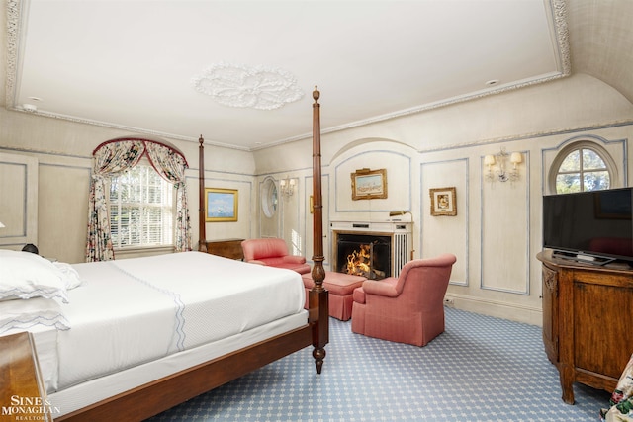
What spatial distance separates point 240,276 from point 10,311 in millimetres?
1385

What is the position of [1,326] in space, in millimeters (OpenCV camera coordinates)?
(-1384, 508, 1454)

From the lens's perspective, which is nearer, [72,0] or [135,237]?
[72,0]

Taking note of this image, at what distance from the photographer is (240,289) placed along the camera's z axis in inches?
91.0

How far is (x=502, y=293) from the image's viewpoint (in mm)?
4203

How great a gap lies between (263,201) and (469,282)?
15.4ft

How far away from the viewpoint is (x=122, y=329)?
1.72 metres

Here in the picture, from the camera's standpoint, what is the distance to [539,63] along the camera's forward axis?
3.25 meters

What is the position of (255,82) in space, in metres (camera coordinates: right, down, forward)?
(-0.68, -1.44, 3.72)

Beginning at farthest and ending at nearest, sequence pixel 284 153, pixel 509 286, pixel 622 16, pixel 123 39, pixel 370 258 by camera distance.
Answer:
pixel 284 153 > pixel 370 258 > pixel 509 286 > pixel 123 39 > pixel 622 16

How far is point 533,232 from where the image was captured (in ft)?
12.9

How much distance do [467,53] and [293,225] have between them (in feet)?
15.2

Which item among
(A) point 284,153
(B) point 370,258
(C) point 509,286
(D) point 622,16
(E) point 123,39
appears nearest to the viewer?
(D) point 622,16

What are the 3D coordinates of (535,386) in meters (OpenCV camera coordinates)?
(1.66, 1.34, 2.51)

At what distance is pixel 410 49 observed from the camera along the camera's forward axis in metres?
3.00

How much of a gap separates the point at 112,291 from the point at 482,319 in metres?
4.02

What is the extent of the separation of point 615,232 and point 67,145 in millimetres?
6729

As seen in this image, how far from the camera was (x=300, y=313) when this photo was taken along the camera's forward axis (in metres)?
2.70

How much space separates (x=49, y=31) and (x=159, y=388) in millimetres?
2870

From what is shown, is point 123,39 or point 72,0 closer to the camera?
point 72,0

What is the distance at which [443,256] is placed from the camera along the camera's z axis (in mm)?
3334

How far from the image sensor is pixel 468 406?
2258 mm

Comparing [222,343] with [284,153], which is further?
[284,153]
